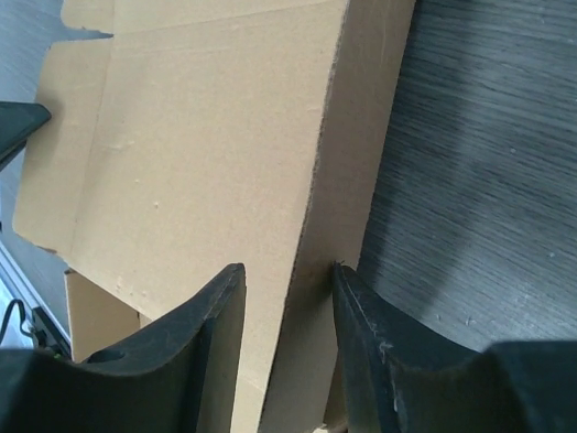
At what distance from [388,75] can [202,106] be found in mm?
112

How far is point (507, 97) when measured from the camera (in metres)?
0.165

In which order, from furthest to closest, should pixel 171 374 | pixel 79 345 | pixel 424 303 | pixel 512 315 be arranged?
1. pixel 79 345
2. pixel 424 303
3. pixel 512 315
4. pixel 171 374

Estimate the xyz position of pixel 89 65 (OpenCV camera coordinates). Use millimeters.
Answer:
(-152, -115, 330)

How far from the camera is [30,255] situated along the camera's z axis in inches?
22.66

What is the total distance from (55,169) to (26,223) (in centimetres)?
5.8

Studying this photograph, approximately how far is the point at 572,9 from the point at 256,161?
0.459 ft

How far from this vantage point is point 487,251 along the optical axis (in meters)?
0.179

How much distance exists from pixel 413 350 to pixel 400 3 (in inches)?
5.68

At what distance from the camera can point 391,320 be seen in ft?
0.304

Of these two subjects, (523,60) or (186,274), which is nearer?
(523,60)

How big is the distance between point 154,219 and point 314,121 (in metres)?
0.120

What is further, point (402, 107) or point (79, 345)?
point (79, 345)

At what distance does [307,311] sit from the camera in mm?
155

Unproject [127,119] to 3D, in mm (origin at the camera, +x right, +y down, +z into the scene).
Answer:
(-109, -66, 293)

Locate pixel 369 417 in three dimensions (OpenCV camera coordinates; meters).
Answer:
(0.014, 0.035, 0.076)

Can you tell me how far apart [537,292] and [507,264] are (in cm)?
1.5

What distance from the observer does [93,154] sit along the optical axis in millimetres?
312

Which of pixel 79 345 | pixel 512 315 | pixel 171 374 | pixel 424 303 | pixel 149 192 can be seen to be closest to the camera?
pixel 171 374

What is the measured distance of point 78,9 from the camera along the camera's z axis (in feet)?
1.117

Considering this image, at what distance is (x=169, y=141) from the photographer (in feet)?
0.848

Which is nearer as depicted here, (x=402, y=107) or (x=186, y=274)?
(x=402, y=107)

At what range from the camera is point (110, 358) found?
0.072 m
